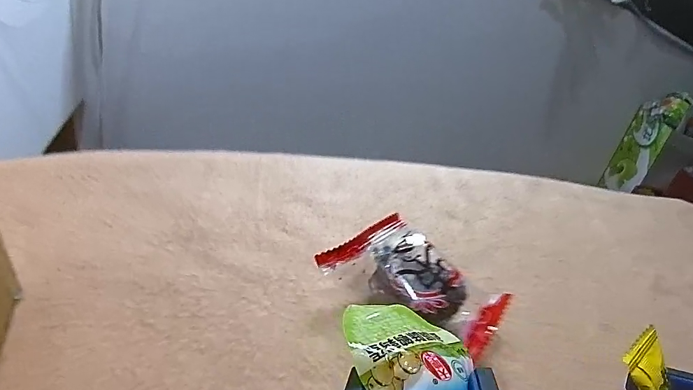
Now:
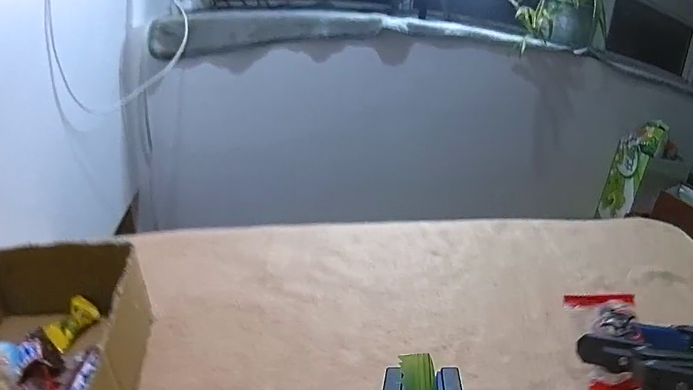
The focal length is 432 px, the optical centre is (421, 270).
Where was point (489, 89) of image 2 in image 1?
[512, 22]
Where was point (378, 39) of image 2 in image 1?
out of view
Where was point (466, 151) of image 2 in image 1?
[473, 88]
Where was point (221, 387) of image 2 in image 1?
out of view
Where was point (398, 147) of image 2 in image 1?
[395, 72]
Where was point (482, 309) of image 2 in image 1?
[522, 315]
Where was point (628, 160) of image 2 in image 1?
[647, 129]
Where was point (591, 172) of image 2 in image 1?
[605, 135]
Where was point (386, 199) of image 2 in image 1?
[372, 132]
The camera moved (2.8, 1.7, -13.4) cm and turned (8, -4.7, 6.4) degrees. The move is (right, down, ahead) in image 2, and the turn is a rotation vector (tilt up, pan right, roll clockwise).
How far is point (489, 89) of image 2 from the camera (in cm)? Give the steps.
Match in image 1: (512, 22)
Lens distortion: too large to triangulate
Depth ≈ 82.2 cm
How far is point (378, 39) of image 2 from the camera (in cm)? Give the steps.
Match in image 1: out of view, so can't triangulate
Depth ≈ 70.4 cm
